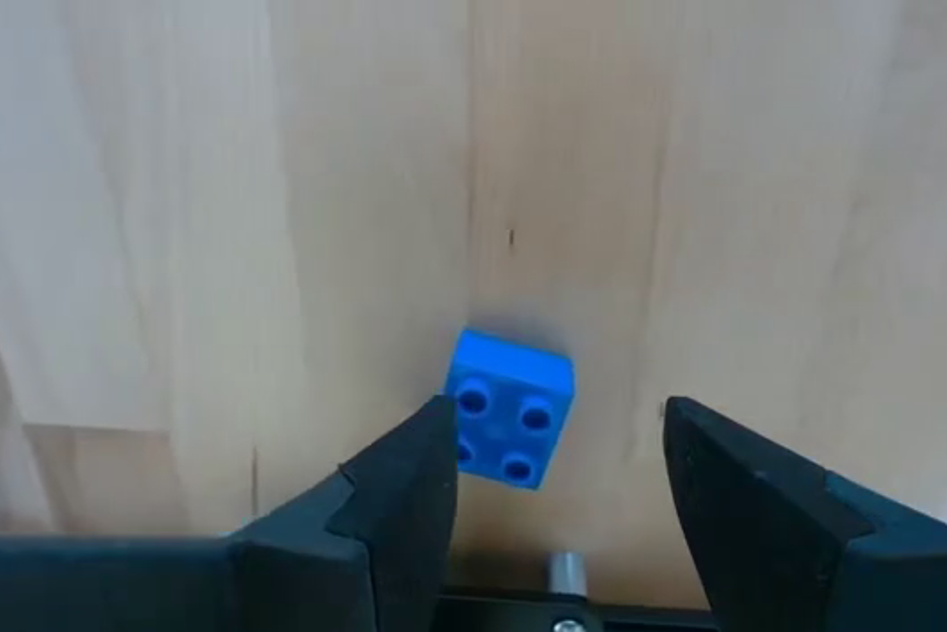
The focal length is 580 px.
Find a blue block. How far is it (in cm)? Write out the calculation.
Location: (510, 379)
Edge pixels: (484, 477), (521, 347)
Apparent span = √((521 - 484)² + (477 - 347)²) = 135 px
True span ≈ 3.4 cm
Depth = focal length × true span / apparent span = 580 × 3.4 / 135 = 14.6 cm
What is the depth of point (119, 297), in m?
0.16
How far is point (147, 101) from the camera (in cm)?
13.8
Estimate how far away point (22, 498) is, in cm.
18.3
